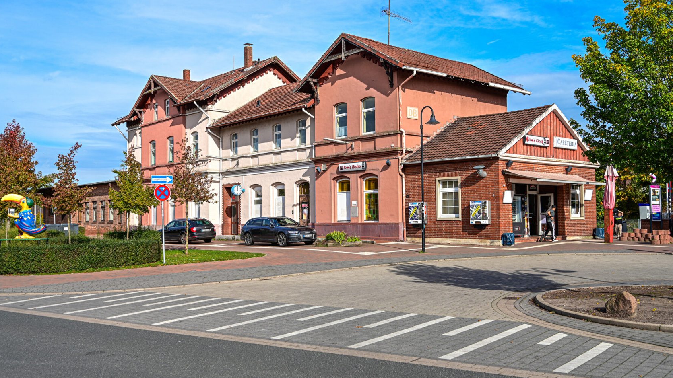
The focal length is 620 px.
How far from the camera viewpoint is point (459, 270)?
1676 cm

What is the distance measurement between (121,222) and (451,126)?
28377 millimetres

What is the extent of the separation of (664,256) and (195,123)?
94.9 ft

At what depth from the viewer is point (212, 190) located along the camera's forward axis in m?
39.1

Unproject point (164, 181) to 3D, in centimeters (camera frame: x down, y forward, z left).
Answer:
(-24, 2017, 561)

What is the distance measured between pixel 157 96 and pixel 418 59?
2151 centimetres

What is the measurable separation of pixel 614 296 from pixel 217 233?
106ft

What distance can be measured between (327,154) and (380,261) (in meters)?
13.5

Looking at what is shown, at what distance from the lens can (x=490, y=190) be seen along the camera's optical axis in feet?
83.4

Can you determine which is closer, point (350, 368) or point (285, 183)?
point (350, 368)

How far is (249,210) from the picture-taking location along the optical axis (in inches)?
1476

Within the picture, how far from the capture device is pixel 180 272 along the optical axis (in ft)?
55.0

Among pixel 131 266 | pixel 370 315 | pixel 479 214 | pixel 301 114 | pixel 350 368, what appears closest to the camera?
pixel 350 368

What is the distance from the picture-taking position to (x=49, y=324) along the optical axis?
9.38 meters

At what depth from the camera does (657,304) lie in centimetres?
965

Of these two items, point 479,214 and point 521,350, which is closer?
point 521,350

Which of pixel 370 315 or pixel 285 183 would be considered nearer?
pixel 370 315

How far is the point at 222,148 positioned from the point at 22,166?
11800 millimetres

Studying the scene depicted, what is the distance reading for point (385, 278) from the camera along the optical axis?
15126 millimetres

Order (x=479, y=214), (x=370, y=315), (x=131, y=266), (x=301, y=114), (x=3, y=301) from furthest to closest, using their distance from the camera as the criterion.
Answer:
1. (x=301, y=114)
2. (x=479, y=214)
3. (x=131, y=266)
4. (x=3, y=301)
5. (x=370, y=315)

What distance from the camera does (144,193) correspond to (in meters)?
25.2

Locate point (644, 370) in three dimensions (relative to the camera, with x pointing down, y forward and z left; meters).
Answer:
(1.79, 6.12, -3.02)

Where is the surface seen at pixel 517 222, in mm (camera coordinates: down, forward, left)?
(1470, 26924, -7833)
